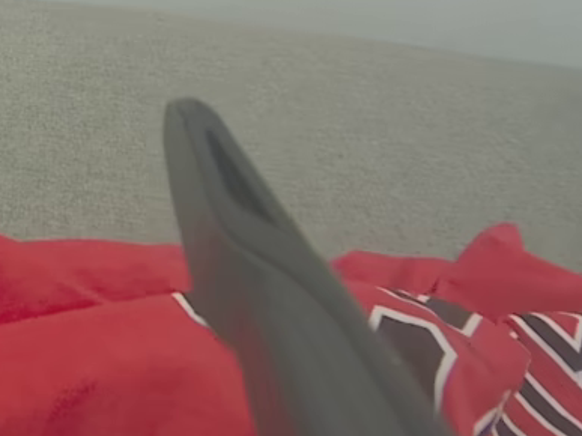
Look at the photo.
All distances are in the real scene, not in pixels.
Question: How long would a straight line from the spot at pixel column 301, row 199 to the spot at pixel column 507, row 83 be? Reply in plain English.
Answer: The 3D distance between the spot at pixel column 301, row 199 and the spot at pixel column 507, row 83 comes to 215 mm.

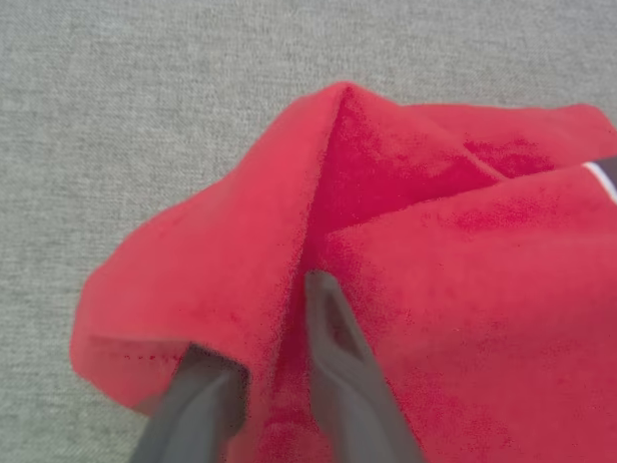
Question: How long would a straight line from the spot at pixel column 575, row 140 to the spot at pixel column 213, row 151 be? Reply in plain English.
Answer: The 3D distance between the spot at pixel column 575, row 140 and the spot at pixel column 213, row 151 comes to 110 mm.

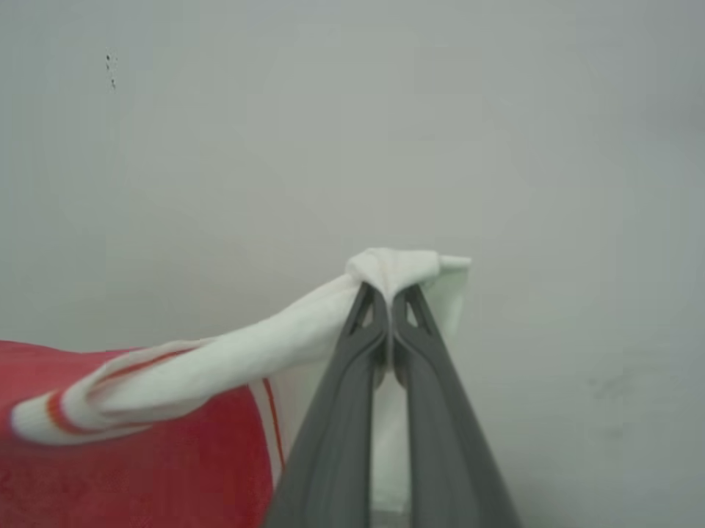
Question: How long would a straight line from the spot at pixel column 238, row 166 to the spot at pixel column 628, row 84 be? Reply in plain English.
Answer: The 3D distance between the spot at pixel column 238, row 166 and the spot at pixel column 628, row 84 comes to 443 mm.

